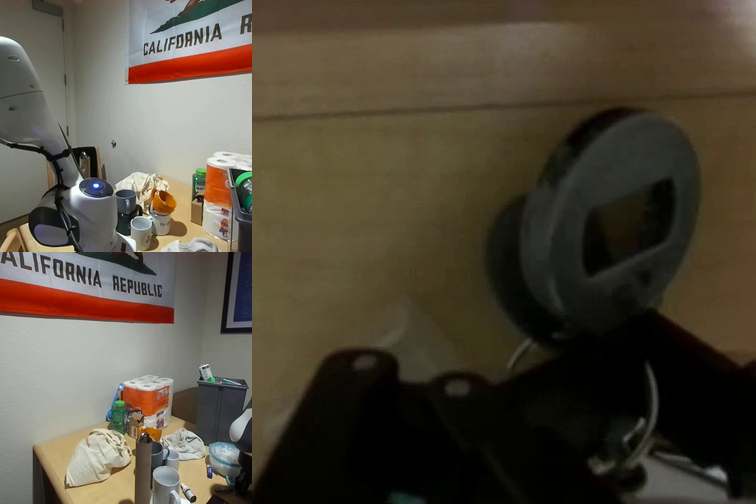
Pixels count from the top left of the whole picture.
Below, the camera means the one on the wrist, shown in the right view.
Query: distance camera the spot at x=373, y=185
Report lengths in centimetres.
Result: 15.9
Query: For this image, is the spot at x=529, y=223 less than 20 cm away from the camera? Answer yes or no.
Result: Yes.
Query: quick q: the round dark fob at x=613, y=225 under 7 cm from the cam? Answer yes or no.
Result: No.
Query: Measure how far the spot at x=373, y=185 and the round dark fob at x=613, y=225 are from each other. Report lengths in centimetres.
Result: 5.4
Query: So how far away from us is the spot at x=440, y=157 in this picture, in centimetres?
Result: 15.8
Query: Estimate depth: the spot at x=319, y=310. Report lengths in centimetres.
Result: 16.9
